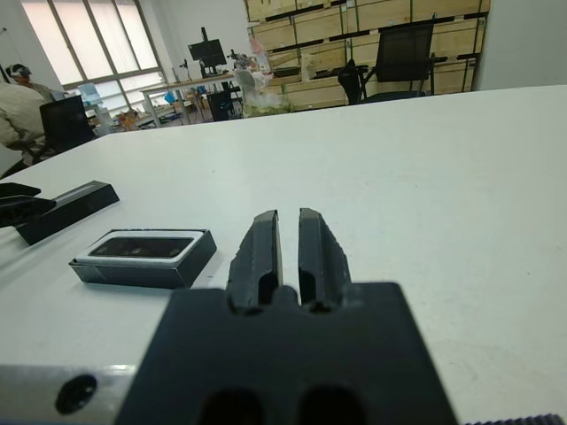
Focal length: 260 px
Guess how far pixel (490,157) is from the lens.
30.7 cm
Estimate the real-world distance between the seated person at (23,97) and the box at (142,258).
265.9 cm
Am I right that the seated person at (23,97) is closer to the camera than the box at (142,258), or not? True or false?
false
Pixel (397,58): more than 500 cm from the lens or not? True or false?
false
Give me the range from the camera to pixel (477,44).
222.7 cm
